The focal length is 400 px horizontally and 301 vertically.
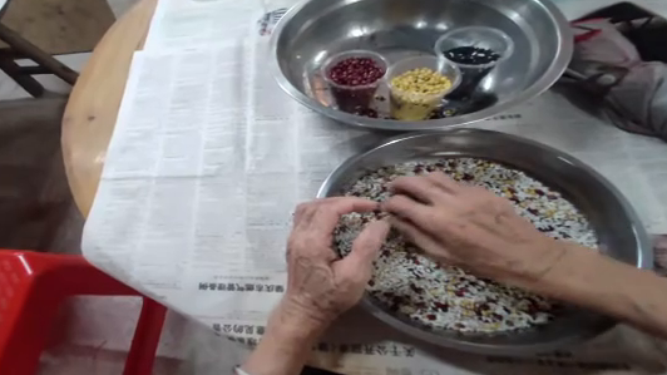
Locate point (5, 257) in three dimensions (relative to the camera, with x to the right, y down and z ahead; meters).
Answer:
(-0.450, 0.132, 0.466)

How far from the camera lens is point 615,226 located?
397mm

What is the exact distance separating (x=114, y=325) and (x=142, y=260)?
26.17 inches

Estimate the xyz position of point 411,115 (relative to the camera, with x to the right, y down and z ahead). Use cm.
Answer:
(7.3, -10.0, 44.4)

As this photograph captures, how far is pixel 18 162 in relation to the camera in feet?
3.51

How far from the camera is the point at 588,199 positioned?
0.41 m

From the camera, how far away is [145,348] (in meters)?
0.71

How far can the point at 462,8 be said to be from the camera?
443 millimetres

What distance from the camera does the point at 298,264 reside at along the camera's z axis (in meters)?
0.33

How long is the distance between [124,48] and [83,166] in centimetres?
26.0

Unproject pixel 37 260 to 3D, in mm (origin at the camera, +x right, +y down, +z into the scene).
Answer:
(-406, 136, 475)

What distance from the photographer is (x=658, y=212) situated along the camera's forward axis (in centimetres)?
43.8

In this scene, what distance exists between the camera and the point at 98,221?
403 millimetres

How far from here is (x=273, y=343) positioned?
31.9cm

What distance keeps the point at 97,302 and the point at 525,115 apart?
0.98m
